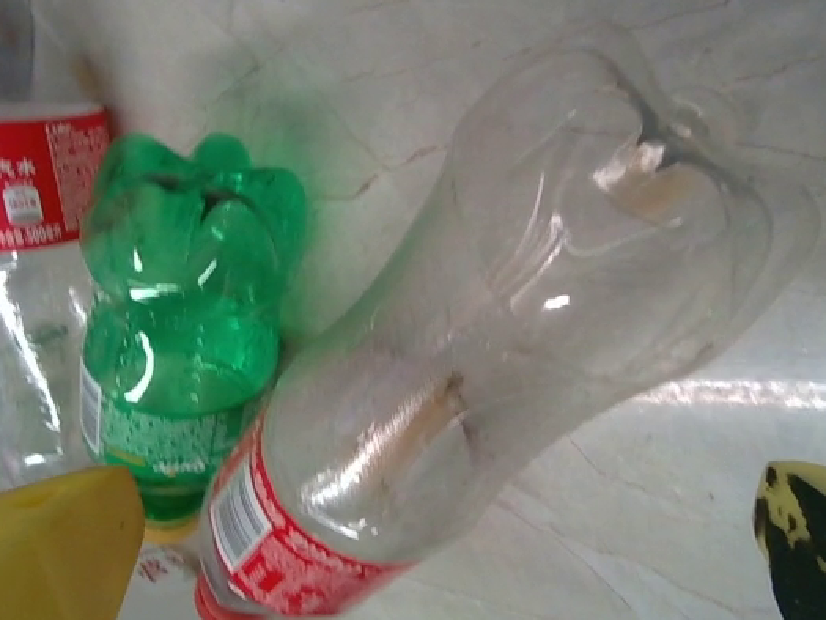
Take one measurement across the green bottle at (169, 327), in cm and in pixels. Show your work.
Physical span ≈ 5.6 cm
Edge pixels: (91, 310), (277, 351)
Span in pixels = √((277 - 91)² + (351 - 310)²) = 190 px
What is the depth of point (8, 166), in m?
0.207
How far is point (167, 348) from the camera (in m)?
0.174
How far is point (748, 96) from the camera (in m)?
0.122
